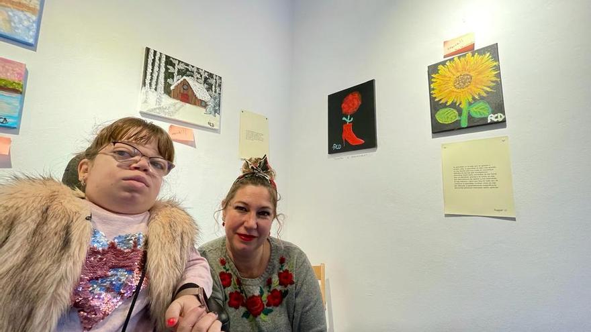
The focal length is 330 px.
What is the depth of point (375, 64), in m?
1.30
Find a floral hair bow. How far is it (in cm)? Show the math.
Pixel: (258, 170)
Edge pixels: (248, 168), (272, 172)
Apparent size = √((272 − 248)² + (172 − 168)²) = 24 px
True size ≈ 6.9 cm
Distance from the camera = focal length × true size / apparent size = 330 × 6.9 / 24 = 94.9 cm
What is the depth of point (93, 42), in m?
0.98
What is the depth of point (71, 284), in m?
0.56
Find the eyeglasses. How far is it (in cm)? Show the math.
Pixel: (137, 155)
Edge pixels: (99, 152), (171, 169)
Apparent size = √((171 − 99)² + (169 − 152)²) = 74 px
True size ≈ 15.3 cm
Distance from the camera = focal length × true size / apparent size = 330 × 15.3 / 74 = 68.2 cm
